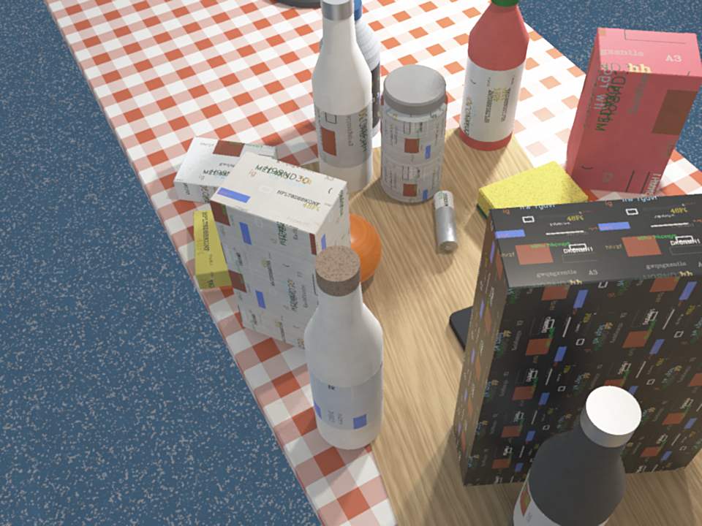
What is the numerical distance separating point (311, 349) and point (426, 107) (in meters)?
0.289

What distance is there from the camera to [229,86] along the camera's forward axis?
0.967m

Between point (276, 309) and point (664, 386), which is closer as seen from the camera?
point (664, 386)

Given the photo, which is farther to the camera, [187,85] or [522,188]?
[187,85]

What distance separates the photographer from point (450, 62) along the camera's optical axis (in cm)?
98.1

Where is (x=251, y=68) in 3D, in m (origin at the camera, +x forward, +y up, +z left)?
(0.988, 0.254, 0.129)

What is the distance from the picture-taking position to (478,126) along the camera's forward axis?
854mm

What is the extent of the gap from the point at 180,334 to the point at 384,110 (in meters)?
1.212

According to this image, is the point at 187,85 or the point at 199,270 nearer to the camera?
the point at 199,270

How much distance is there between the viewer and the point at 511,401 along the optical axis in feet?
1.699

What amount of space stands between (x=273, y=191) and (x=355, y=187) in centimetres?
25.3

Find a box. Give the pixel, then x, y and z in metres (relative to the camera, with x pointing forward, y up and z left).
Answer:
(278,240), at (0.599, 0.018, 0.057)

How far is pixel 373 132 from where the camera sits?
896 mm

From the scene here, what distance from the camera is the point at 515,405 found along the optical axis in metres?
0.524

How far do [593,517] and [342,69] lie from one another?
45.1 centimetres

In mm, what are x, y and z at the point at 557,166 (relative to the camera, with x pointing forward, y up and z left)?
(821, 104, -223)

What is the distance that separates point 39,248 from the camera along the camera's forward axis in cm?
200.5

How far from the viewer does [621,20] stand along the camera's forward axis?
2.513 m
